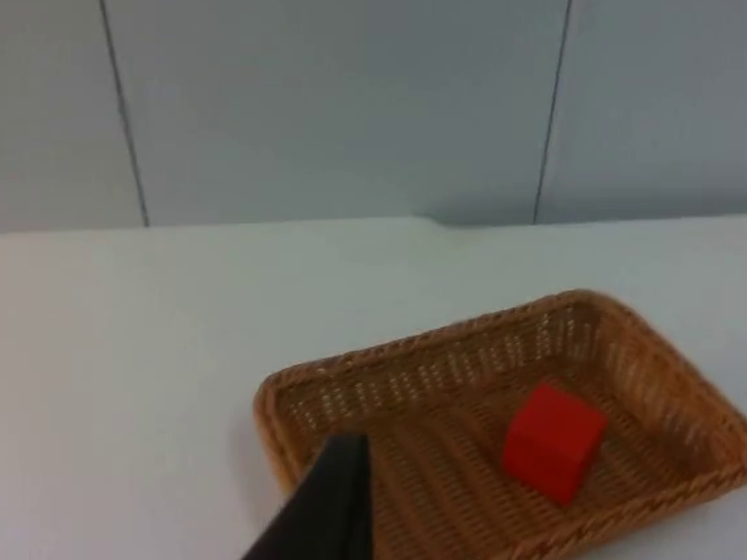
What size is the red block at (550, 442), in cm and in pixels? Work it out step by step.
Real size ≈ 6.6 cm
Edge pixels: (529, 485), (574, 397)
Size in the image = sqrt((574 - 529)^2 + (485 - 397)^2) = 99 px
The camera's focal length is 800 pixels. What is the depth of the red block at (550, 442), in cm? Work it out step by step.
Distance from the camera = focal length * real size / size in the image = 800 * 6.6 / 99 = 53.3 cm
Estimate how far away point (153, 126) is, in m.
0.769
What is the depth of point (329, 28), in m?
0.731
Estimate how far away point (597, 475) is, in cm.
56.8
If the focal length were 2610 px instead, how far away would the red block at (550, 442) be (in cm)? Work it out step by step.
Distance from the camera = focal length * real size / size in the image = 2610 * 6.6 / 99 = 174.0 cm
